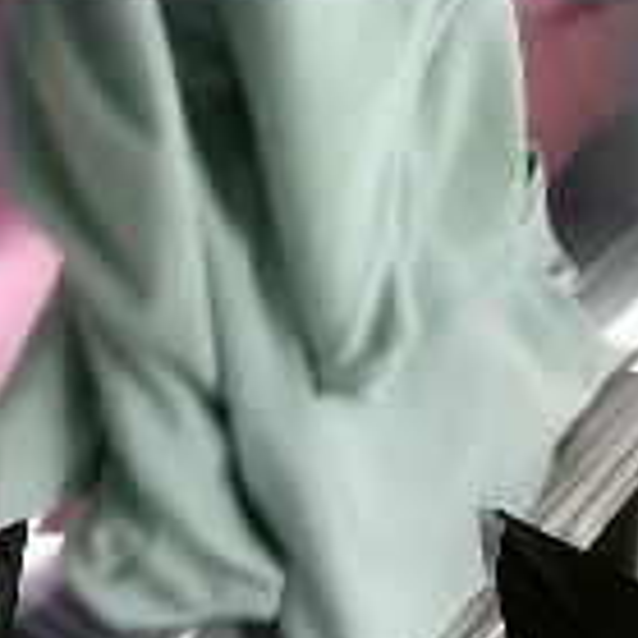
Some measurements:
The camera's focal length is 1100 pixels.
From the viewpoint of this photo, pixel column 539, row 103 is 45.2 centimetres away.
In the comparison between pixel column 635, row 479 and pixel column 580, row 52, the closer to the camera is pixel column 580, row 52.
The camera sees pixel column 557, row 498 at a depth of 58.8 centimetres.
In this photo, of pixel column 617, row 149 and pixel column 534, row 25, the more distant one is pixel column 617, row 149.
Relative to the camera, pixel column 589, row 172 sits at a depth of 51.9 centimetres.
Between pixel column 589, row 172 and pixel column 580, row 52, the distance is 6.9 centimetres.
